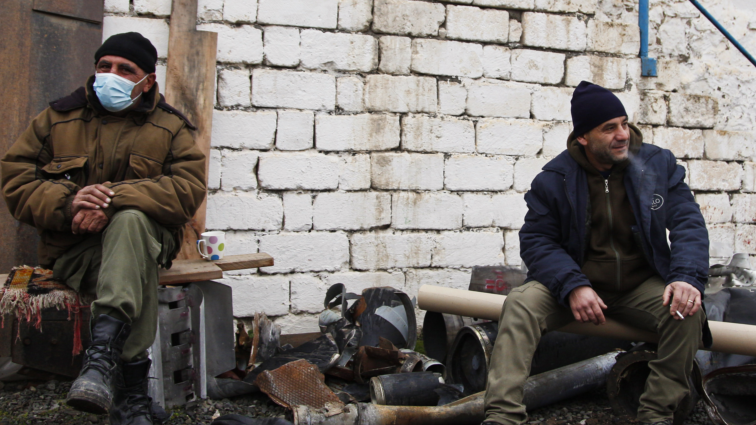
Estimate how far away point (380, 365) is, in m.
3.318
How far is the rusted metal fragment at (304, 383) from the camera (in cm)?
297.5
